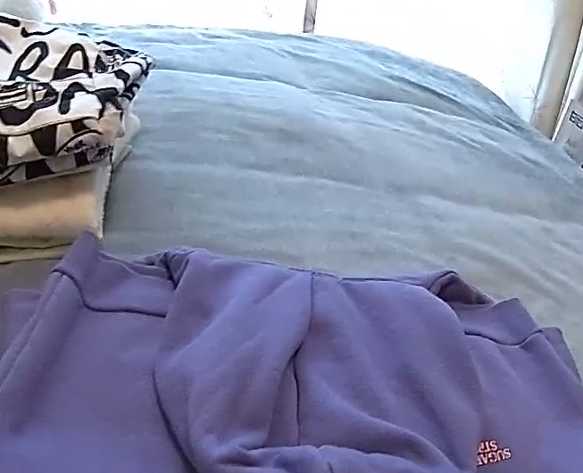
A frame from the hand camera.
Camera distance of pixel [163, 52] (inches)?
39.9 inches
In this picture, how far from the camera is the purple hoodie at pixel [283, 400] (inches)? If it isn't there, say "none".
13.6 inches
